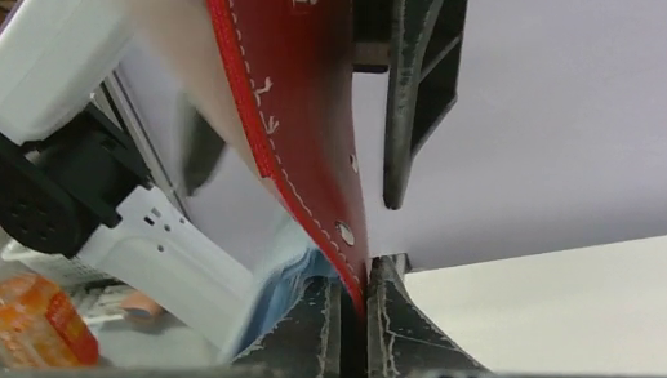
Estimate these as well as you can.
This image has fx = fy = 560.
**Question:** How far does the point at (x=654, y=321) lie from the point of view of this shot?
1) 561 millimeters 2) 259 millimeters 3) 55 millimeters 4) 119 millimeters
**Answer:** 1

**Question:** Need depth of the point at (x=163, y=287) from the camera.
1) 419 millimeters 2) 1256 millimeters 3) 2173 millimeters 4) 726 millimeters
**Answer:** 1

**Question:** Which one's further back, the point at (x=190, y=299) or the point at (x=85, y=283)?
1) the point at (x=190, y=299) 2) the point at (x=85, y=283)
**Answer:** 2

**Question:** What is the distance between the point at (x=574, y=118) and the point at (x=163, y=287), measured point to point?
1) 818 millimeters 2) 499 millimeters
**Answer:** 2

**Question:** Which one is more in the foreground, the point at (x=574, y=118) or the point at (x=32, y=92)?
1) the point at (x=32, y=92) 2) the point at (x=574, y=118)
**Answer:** 1

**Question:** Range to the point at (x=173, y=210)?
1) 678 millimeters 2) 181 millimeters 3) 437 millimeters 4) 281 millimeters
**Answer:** 3

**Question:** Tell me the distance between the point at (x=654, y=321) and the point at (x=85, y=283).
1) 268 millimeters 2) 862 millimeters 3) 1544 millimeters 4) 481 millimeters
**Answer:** 2

